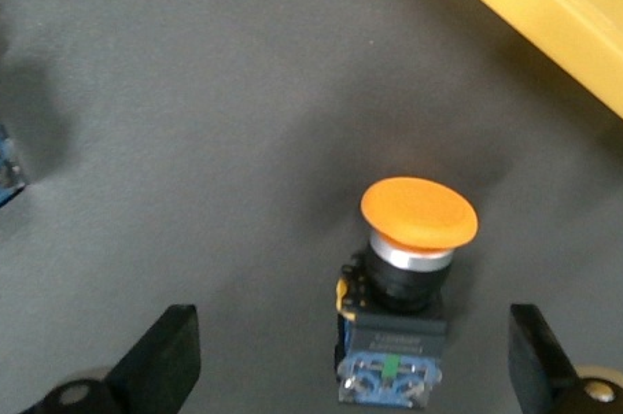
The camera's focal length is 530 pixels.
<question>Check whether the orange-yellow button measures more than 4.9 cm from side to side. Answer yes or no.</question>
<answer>no</answer>
